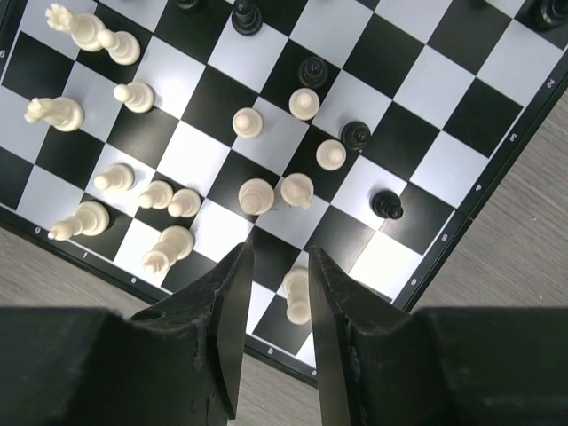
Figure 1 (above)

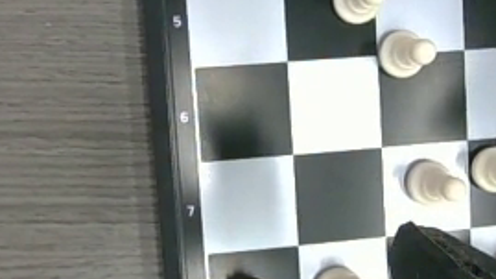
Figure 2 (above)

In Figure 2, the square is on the right.
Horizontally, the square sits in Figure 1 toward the left.
